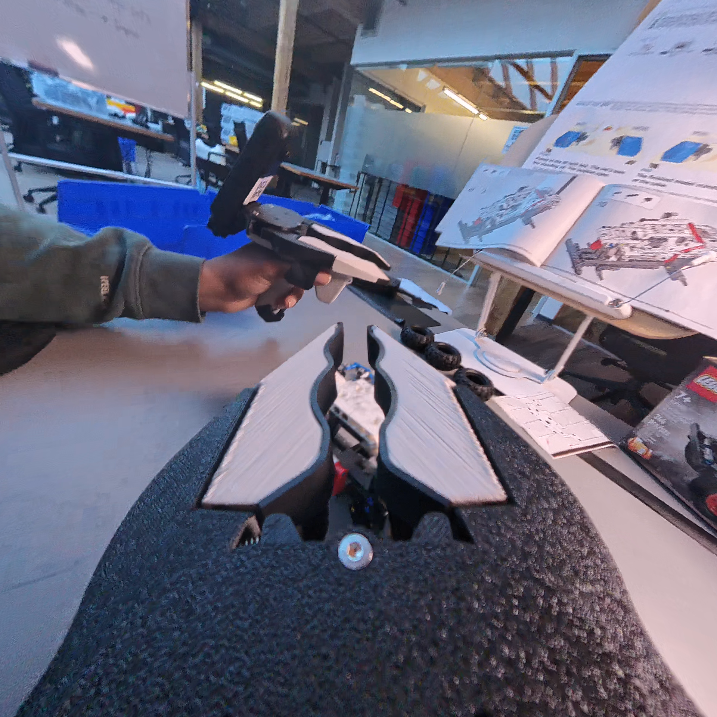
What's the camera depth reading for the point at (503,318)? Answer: 253.7 cm
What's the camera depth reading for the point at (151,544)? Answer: 5.6 cm
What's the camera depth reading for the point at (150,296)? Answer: 30.7 cm
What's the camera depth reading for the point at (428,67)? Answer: 422.0 cm
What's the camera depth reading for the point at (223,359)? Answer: 34.5 cm
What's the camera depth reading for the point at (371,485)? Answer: 19.4 cm
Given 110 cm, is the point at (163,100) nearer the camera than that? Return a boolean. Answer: false
